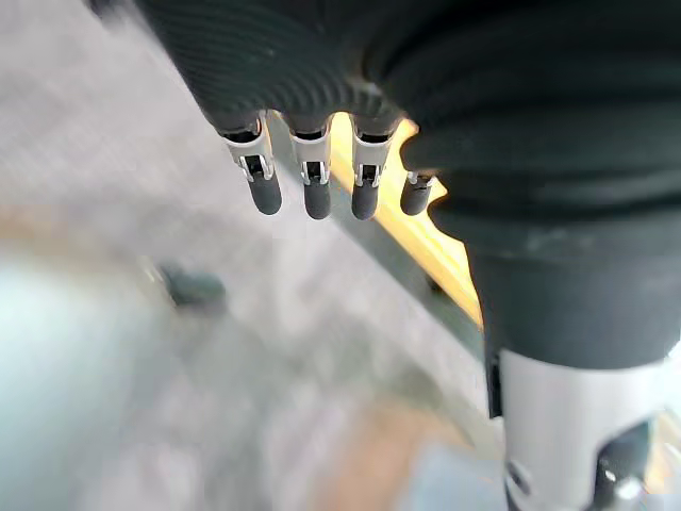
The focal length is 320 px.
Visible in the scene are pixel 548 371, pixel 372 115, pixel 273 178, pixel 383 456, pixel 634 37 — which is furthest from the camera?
pixel 383 456

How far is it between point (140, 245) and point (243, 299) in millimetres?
165

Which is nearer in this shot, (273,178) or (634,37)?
(634,37)

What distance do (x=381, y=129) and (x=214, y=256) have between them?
465 mm

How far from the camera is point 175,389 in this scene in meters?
0.464

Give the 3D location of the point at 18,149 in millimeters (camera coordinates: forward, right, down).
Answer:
(405, -423, -150)

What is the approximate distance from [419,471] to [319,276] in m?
0.356

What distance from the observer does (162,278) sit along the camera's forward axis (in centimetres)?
47.4

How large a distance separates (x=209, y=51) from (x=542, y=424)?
0.359ft

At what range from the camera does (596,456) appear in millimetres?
64

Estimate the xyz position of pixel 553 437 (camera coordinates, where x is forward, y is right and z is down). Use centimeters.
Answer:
(6.8, 4.3, 3.6)

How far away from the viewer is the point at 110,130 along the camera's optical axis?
18.21 inches

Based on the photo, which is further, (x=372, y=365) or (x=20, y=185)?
(x=372, y=365)

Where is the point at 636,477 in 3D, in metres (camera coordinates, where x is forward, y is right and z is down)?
(0.063, 0.056, 0.041)

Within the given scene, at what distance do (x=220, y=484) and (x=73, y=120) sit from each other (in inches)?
21.96

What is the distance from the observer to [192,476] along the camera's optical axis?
1.519 feet

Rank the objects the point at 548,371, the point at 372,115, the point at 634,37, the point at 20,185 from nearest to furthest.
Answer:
the point at 634,37
the point at 548,371
the point at 372,115
the point at 20,185

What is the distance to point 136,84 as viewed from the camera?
0.489 metres

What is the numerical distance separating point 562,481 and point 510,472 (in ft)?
0.044

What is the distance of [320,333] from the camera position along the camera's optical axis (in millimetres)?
592

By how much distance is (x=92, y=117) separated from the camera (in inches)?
17.81

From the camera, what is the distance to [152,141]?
491mm

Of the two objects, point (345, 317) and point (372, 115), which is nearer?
point (372, 115)
